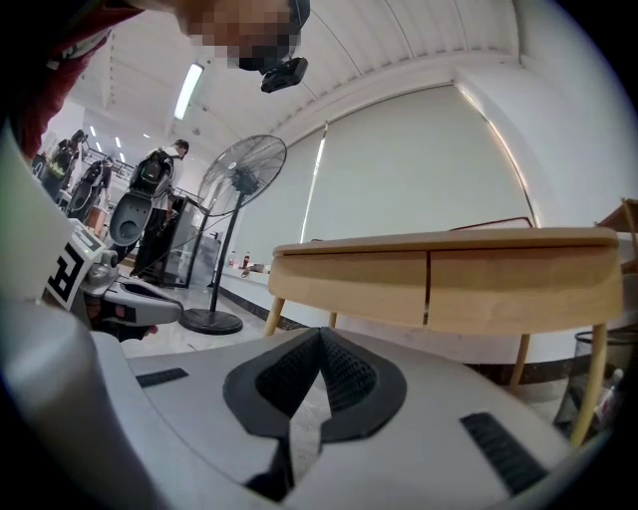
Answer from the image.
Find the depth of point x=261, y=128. 218 cm.
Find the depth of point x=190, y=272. 152 cm.
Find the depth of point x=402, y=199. 93 cm.
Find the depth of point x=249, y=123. 204 cm.
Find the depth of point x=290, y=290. 36 cm.
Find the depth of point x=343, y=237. 114 cm.
